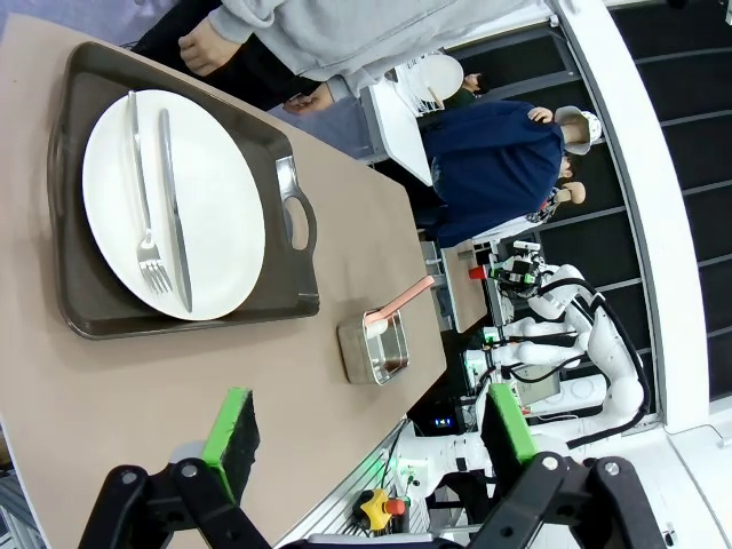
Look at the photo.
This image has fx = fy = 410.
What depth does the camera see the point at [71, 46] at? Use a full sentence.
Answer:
Seen from the camera, the point at [71, 46] lies at a depth of 0.298 m.
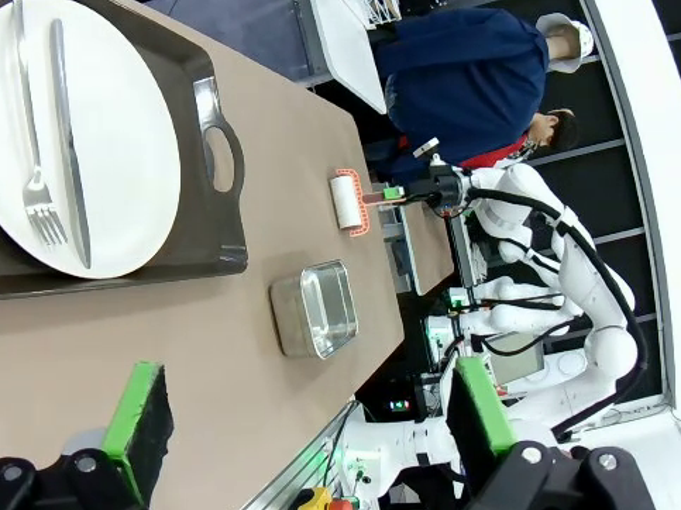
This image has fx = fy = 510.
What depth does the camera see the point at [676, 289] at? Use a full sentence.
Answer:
Seen from the camera, the point at [676, 289] lies at a depth of 3.699 m.
